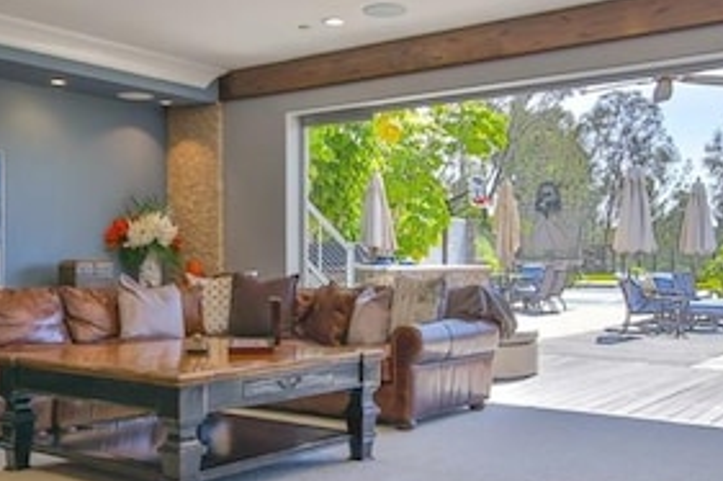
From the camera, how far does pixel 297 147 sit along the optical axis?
784 cm

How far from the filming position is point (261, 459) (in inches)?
163

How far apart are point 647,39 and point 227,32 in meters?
2.90

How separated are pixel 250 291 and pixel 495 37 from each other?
2503 mm

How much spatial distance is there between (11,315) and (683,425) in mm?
4290

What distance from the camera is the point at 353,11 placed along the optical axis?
6184 mm

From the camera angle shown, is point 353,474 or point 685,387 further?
point 685,387

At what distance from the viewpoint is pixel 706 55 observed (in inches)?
223

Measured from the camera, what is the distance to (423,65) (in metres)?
6.89

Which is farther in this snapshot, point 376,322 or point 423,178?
point 423,178

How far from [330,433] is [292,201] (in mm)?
3343

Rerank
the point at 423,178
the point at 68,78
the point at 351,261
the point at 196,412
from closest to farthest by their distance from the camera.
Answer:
the point at 196,412, the point at 68,78, the point at 351,261, the point at 423,178

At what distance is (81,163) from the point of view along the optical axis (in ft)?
25.1

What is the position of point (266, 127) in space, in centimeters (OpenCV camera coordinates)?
(-82, -97, 787)

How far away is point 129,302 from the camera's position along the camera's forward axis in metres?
5.93

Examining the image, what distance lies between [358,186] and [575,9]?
401cm

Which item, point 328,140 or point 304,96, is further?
point 328,140

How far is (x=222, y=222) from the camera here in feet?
26.6

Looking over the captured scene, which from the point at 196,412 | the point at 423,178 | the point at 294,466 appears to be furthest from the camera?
the point at 423,178

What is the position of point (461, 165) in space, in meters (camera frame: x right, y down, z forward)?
(1.62, -1.20, 14.90)

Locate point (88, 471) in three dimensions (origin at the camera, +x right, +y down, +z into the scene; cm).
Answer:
(-136, 116, 448)

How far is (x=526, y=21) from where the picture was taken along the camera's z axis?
635 centimetres

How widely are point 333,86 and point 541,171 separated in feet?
26.9
